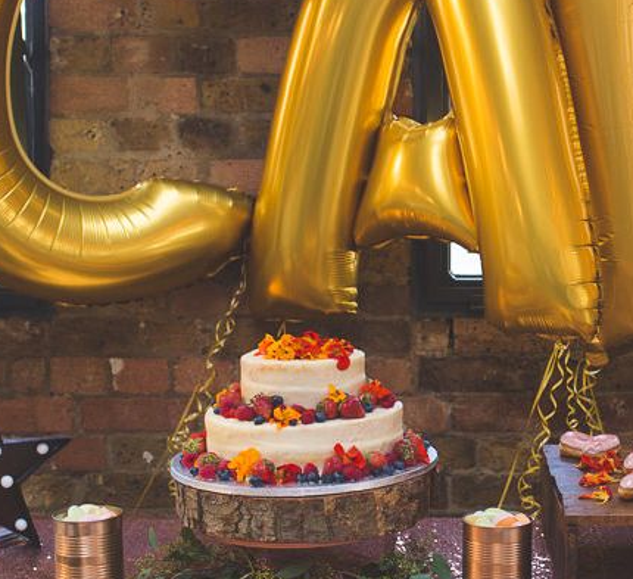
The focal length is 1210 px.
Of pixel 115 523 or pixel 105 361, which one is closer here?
pixel 115 523

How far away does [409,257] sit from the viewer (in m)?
1.97

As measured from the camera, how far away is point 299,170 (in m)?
1.68

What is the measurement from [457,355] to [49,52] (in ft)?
2.70

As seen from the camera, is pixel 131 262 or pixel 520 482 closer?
pixel 131 262

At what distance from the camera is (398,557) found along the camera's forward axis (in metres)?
1.64

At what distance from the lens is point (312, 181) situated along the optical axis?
1.68 meters

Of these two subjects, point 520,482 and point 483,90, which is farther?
point 520,482

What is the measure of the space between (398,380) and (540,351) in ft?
0.79

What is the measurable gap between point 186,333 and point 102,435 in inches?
8.7

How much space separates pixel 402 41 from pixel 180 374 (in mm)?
681

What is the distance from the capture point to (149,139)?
1953mm

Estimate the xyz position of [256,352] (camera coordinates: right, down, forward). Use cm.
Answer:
(-8, 9, 164)

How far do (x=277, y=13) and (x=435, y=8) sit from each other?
38 centimetres

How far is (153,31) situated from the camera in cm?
193

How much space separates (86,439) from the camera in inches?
80.0

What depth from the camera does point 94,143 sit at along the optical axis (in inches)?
76.9

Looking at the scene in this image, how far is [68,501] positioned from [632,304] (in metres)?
1.01

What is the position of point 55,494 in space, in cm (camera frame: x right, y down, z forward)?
(-43, 34, 205)

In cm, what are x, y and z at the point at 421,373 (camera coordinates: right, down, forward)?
(17, 14, 200)

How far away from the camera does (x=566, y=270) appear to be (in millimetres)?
1534
